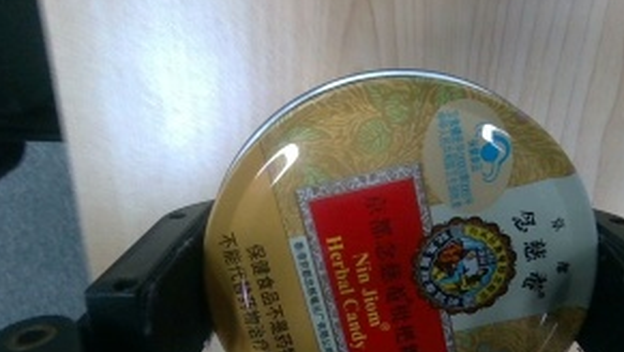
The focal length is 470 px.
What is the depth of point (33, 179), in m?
0.846
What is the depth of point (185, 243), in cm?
8.0
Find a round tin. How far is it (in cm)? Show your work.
Location: (402, 237)
Edges: (206, 256), (595, 256)
Span in pixels = 595 − 206 = 389 px
Real span ≈ 6.7 cm
Depth = focal length × real span / span in pixels = 470 × 6.7 / 389 = 8.1 cm
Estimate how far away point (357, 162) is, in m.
0.074
